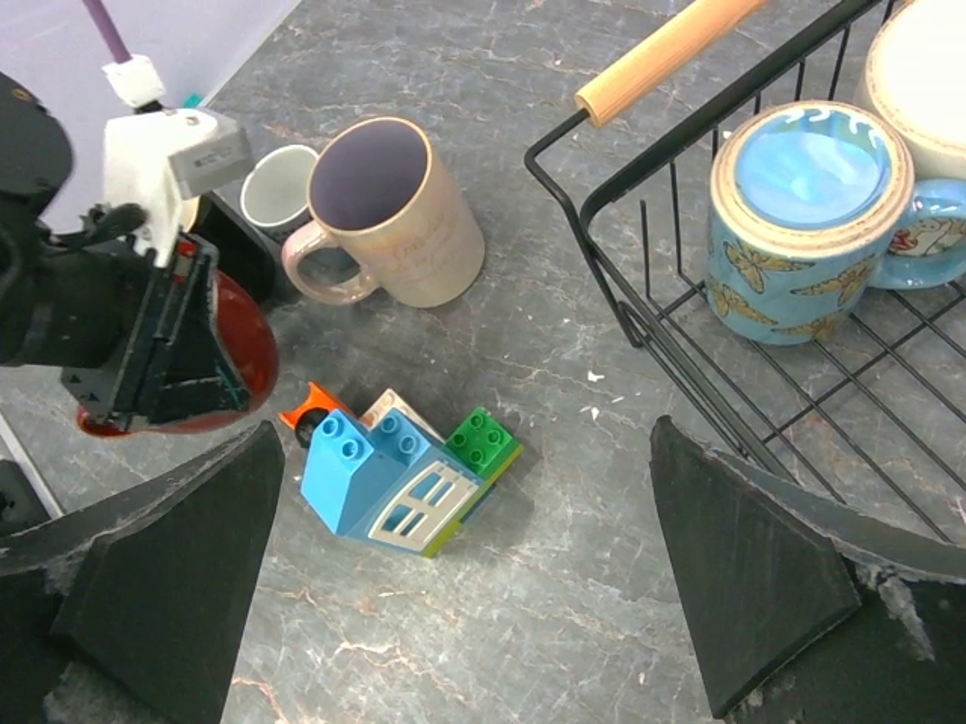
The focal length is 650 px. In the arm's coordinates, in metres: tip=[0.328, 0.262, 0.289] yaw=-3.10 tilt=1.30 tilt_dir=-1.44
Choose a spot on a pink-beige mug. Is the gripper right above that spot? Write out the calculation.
Pink-beige mug: at (387, 162)
Where the gripper would land: (605, 561)
Error right in the picture ≈ -0.112 m
Error up in the picture ≈ 0.249 m
Picture right, in the arm's axes = (cos(yaw), sin(yaw)) = (cos(-3.10), sin(-3.10)) = (-0.999, -0.042)
Picture up, in the arm's axes = (-sin(yaw), cos(yaw)) = (0.042, -0.999)
Move = error right * picture right + error up * picture up = -0.112 * (-0.999, -0.042) + 0.249 * (0.042, -0.999) = (0.122, -0.244) m
Target = tip + move = (0.328, 0.262) + (0.122, -0.244) = (0.450, 0.018) m
Length of the move = sqrt(0.122^2 + (-0.244)^2) = 0.273 m
Lined up (within 0.02 m)? 0.273 >= 0.02, so no
